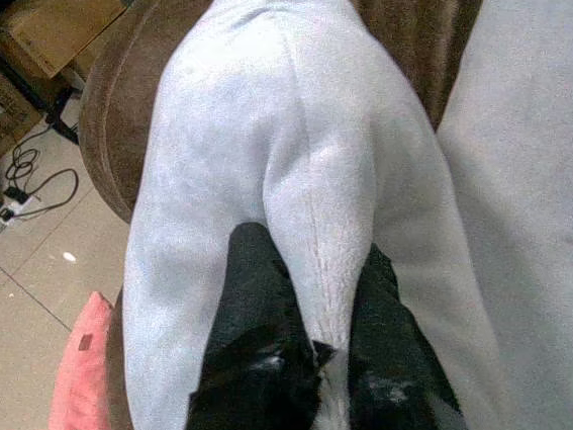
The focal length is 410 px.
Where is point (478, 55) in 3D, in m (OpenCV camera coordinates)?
(0.139, -0.115, 0.303)

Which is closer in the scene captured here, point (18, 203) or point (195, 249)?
point (195, 249)

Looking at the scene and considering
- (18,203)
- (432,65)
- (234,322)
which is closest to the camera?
(234,322)

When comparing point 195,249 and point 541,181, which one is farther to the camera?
point 541,181

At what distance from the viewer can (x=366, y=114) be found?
0.085 meters

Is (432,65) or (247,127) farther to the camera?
(432,65)

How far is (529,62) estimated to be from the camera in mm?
261

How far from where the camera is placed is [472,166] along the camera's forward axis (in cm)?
28.7

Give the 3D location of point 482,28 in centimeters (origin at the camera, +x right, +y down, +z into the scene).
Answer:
(14.3, -13.6, 30.7)

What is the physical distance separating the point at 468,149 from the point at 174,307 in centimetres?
25.1

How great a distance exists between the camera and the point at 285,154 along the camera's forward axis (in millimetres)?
78

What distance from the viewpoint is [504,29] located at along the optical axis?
0.931 ft

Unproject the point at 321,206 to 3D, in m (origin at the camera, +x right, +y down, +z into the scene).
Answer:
(0.006, -0.001, 0.069)

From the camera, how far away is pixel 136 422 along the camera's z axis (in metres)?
0.113

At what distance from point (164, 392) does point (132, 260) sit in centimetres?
4.5

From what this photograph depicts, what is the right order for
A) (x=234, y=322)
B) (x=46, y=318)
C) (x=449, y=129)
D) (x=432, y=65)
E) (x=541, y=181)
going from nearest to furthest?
(x=234, y=322) → (x=541, y=181) → (x=449, y=129) → (x=432, y=65) → (x=46, y=318)

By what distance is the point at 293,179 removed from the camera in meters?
0.075

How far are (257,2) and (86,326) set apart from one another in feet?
2.180

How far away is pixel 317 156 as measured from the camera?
0.075m

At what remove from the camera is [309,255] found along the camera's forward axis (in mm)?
66

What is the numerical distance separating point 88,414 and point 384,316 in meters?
0.676

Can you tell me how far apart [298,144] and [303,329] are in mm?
35

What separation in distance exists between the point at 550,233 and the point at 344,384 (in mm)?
237
